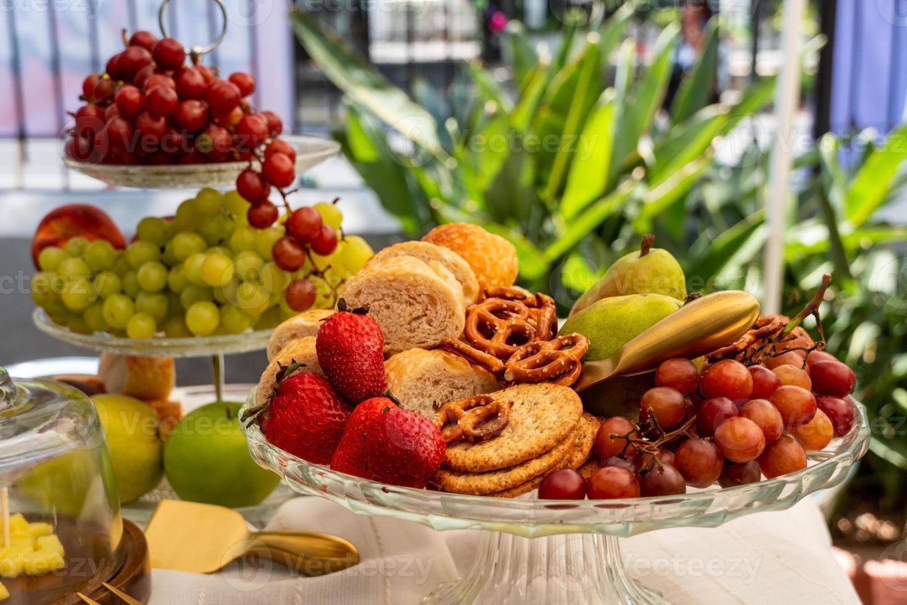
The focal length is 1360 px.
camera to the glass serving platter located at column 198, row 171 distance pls It's about 82.4 cm away.
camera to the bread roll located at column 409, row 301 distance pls It's about 70.0 cm away.
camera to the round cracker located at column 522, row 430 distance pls It's about 63.9 cm away.
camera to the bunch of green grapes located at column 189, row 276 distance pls It's about 82.3 cm away.
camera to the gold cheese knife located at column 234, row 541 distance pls It's about 77.5 cm away.
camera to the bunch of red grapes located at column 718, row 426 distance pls It's about 62.6 cm away.
